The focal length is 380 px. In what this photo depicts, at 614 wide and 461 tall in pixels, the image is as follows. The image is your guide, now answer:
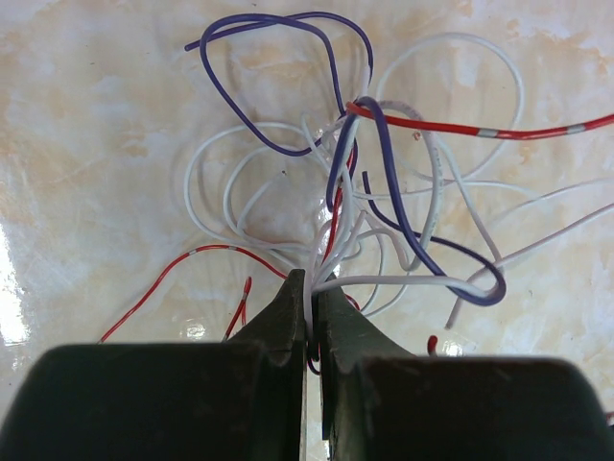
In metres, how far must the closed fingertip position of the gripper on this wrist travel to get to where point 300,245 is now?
0.019

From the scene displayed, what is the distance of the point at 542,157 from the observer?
19.6 cm

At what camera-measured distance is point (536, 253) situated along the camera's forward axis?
0.691 ft

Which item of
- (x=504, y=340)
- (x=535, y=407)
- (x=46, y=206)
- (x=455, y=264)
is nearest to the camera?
(x=535, y=407)

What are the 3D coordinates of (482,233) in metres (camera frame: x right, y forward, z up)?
(0.089, 0.194, -0.001)

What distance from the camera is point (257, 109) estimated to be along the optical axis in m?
0.143

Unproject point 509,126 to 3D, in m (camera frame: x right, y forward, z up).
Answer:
(0.098, 0.184, 0.052)

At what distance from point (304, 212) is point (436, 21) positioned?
100 millimetres

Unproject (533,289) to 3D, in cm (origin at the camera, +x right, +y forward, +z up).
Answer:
(13.0, 21.7, -3.4)

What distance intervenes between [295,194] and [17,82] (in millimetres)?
100

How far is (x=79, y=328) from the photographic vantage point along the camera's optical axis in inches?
5.52

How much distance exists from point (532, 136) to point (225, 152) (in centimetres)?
15.1

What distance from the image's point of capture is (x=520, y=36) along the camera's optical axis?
174 millimetres

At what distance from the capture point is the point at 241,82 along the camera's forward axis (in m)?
0.139

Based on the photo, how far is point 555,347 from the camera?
0.236 m

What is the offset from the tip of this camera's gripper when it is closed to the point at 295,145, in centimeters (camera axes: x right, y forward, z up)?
(-0.8, 0.2, 5.4)

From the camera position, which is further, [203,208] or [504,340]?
[504,340]

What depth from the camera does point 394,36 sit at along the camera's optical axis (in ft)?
0.506

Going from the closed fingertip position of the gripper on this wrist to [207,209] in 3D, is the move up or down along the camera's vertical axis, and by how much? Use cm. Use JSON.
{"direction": "up", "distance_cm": 2.7}

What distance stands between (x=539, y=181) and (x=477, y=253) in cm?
5.2

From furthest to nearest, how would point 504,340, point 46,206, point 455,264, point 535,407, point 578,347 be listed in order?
1. point 578,347
2. point 504,340
3. point 455,264
4. point 46,206
5. point 535,407

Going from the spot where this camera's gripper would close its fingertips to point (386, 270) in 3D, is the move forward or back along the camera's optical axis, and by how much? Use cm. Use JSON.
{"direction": "forward", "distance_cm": 3.0}

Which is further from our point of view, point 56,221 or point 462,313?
point 462,313

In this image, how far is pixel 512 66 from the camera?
0.580 ft

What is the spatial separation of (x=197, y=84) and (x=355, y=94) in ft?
0.206

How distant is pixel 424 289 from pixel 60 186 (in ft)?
0.535

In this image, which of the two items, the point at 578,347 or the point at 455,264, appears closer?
the point at 455,264
